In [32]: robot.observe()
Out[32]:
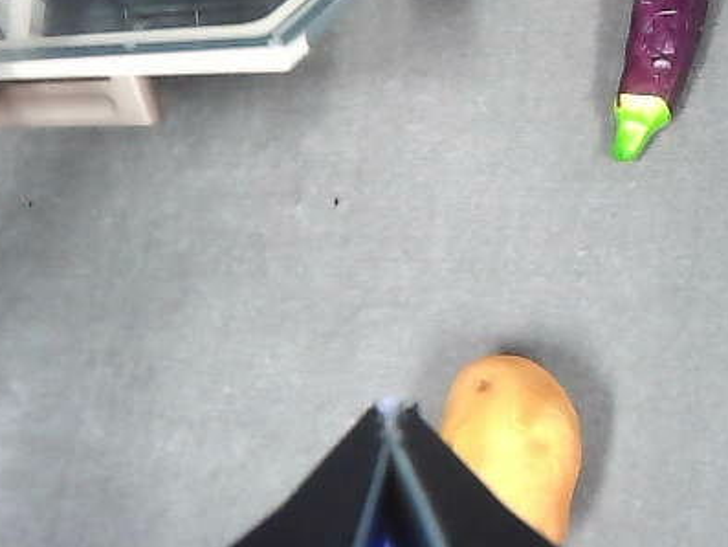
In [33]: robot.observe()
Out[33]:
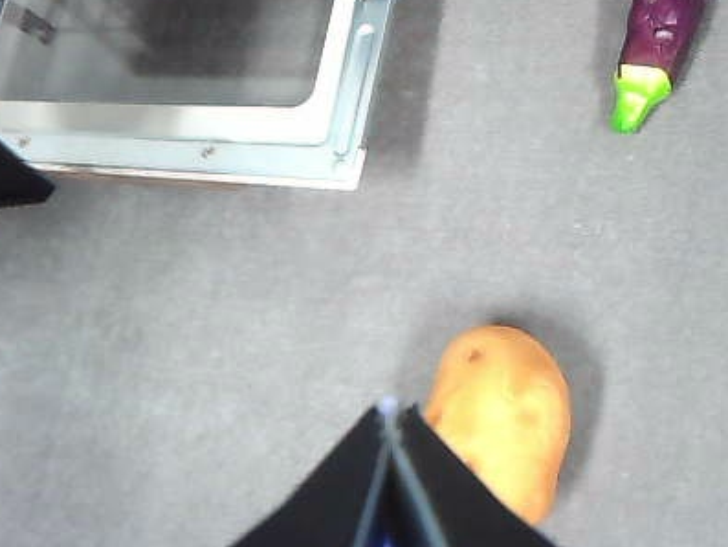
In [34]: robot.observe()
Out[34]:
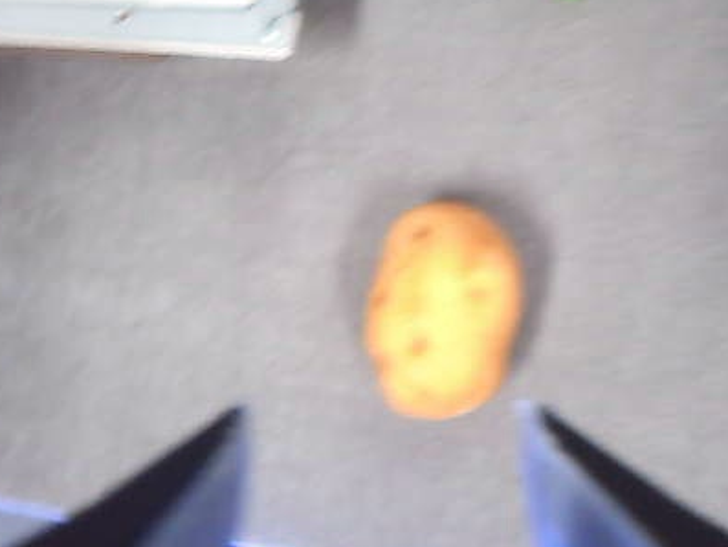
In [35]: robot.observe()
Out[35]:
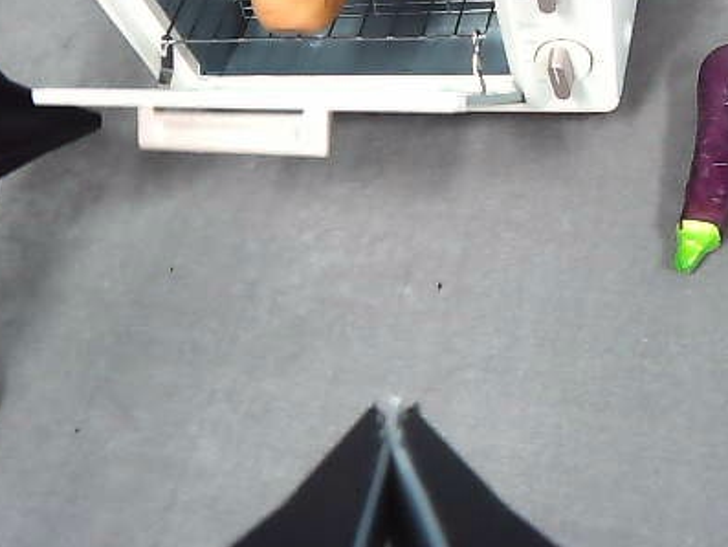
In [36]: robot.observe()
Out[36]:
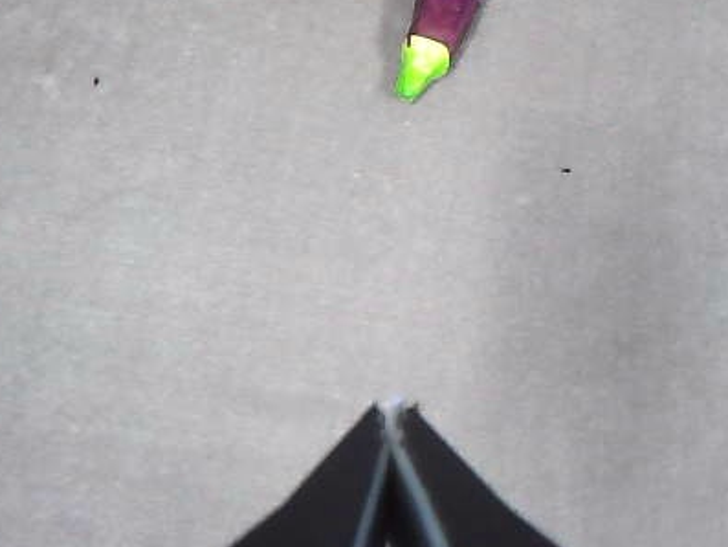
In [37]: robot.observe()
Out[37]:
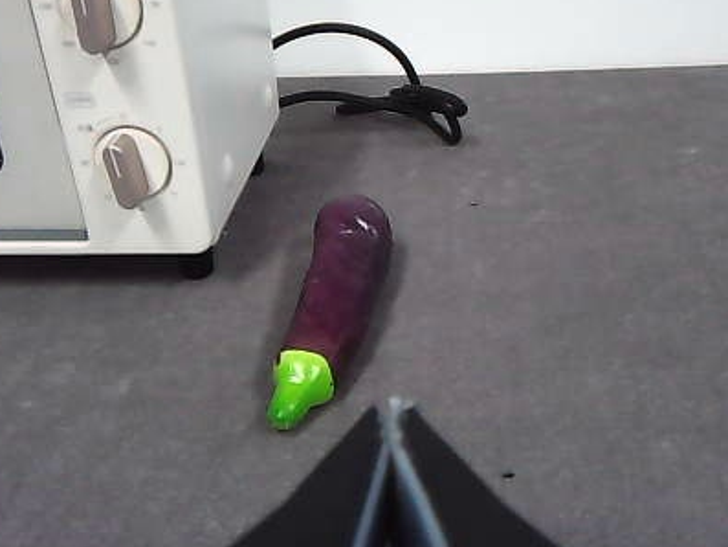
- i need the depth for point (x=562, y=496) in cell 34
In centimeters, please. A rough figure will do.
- 11 centimeters.
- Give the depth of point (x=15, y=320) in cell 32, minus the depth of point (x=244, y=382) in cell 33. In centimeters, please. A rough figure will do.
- 8 centimeters.
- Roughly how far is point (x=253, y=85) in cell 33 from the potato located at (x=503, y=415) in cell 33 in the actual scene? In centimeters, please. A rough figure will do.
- 26 centimeters.
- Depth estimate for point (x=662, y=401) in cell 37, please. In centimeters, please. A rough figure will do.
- 36 centimeters.
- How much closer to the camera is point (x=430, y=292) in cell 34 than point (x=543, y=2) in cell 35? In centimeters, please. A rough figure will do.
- 14 centimeters.
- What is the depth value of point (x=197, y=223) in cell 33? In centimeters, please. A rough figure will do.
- 49 centimeters.
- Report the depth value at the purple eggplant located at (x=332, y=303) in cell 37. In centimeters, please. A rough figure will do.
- 38 centimeters.
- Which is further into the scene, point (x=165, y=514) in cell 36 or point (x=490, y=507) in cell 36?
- Point (x=165, y=514) in cell 36.
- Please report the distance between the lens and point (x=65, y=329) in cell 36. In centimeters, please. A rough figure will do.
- 39 centimeters.
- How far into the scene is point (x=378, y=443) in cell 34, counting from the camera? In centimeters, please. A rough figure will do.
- 39 centimeters.
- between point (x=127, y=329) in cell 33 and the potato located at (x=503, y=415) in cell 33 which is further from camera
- Point (x=127, y=329) in cell 33.
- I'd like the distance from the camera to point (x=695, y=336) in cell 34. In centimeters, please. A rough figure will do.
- 36 centimeters.
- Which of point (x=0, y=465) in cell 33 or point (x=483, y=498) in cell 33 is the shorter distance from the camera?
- Point (x=483, y=498) in cell 33.
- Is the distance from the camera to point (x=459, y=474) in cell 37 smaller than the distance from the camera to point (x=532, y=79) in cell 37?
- Yes.
